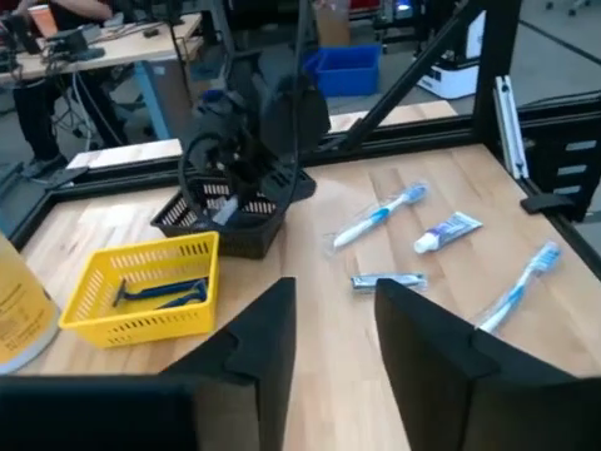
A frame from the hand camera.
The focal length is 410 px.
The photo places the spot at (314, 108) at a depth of 34 centimeters.
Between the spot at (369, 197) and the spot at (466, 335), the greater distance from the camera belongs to the spot at (369, 197).
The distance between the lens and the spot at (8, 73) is 177 centimeters.
